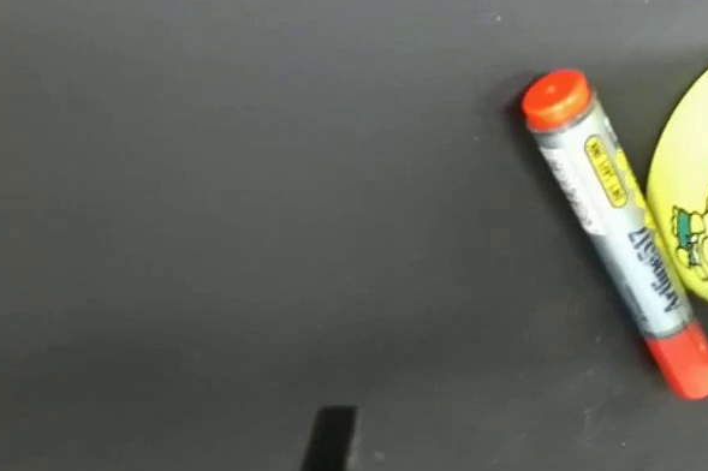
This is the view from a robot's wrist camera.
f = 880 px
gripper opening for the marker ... 18 mm.
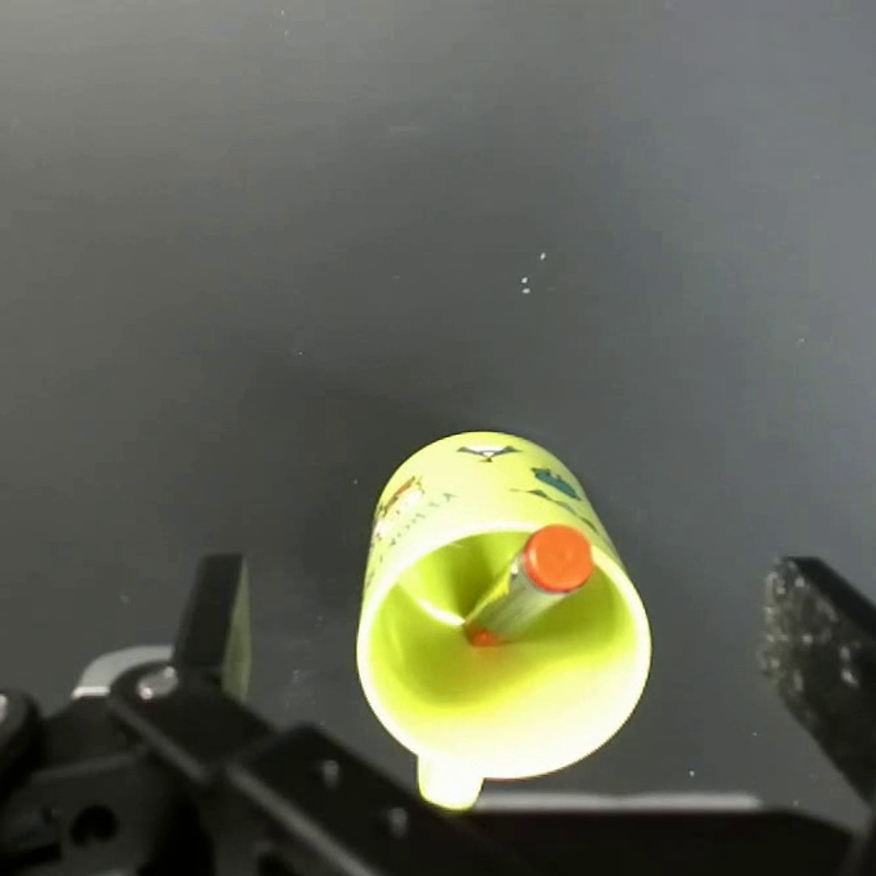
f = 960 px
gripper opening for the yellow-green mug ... 84 mm.
